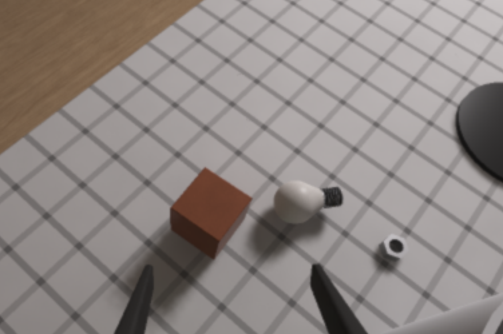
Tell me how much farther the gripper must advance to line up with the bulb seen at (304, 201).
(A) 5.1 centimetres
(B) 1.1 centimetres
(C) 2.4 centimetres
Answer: A
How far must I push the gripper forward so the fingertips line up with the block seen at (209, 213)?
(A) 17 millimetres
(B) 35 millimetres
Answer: B
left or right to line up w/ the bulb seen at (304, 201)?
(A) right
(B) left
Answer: A
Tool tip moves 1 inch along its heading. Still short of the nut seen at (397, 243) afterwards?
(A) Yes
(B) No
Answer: A
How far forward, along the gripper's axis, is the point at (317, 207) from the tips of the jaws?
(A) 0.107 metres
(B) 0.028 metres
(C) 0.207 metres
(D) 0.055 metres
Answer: D
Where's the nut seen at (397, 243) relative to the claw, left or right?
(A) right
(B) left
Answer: A
